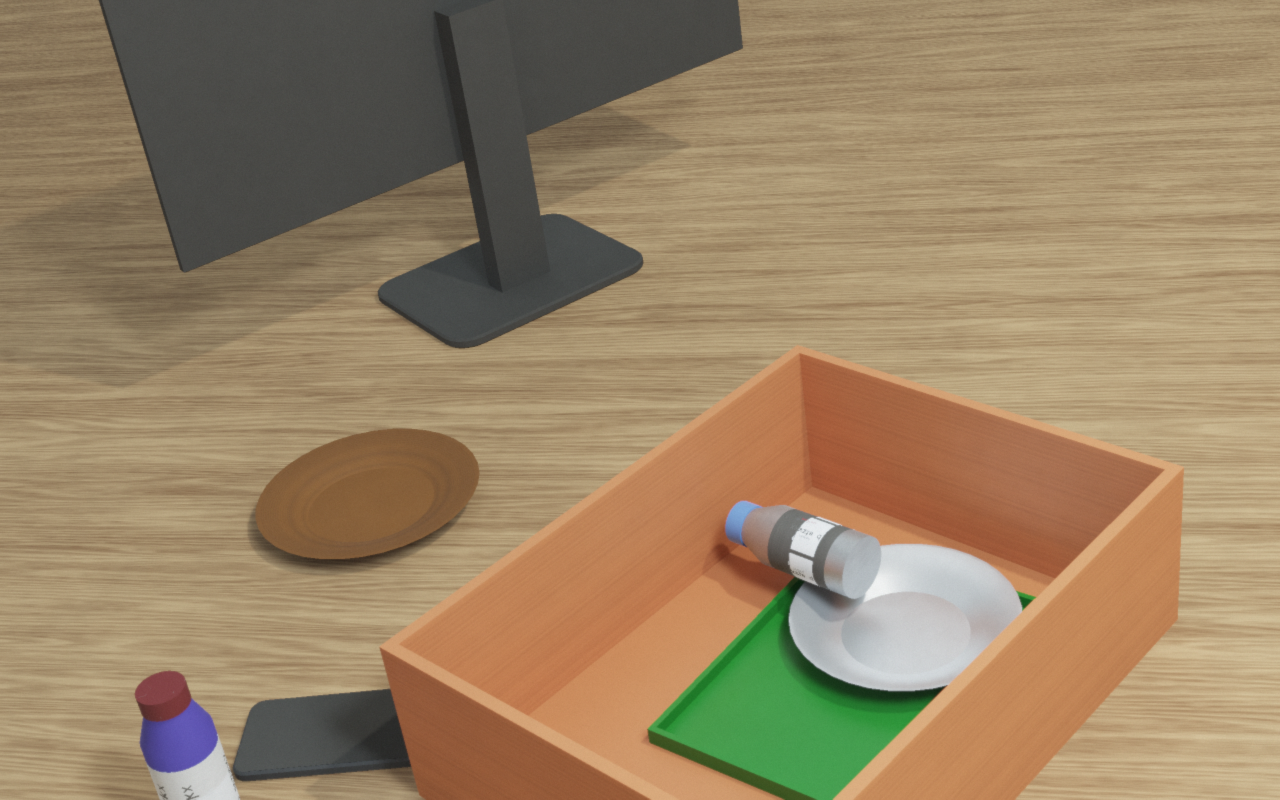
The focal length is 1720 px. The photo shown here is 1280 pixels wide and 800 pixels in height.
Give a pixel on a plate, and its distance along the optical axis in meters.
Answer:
(367, 493), 1.363 meters

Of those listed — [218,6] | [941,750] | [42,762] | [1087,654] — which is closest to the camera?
[941,750]

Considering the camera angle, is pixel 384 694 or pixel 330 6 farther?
pixel 330 6

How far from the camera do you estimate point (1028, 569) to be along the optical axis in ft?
3.859

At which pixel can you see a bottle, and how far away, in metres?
[807, 546], 1.132 metres

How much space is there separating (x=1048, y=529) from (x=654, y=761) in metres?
0.308

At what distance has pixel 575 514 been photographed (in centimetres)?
109.7

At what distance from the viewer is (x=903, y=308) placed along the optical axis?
1.511 metres

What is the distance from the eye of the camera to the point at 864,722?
1.065 m

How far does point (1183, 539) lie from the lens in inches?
46.73

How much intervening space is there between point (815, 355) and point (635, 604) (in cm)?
22.1

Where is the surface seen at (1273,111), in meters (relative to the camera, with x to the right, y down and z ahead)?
(0.647, -0.295, 1.757)

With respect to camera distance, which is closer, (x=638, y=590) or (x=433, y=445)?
(x=638, y=590)

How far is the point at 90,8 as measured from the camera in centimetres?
262.2

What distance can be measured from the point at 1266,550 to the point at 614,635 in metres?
0.445

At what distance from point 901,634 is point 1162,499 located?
191mm

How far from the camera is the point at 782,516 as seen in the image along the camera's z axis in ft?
3.790

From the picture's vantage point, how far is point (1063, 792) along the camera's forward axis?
3.289 ft

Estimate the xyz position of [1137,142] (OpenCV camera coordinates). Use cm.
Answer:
(50.2, -26.0, 173.7)
